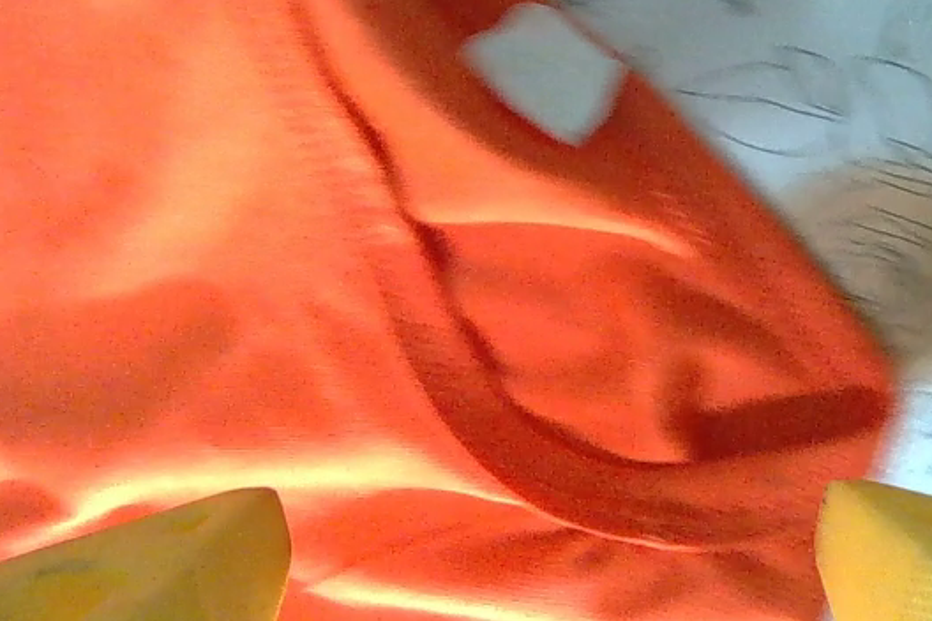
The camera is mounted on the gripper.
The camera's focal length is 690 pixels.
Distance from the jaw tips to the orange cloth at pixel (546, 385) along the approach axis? Approximately 1.8 inches.
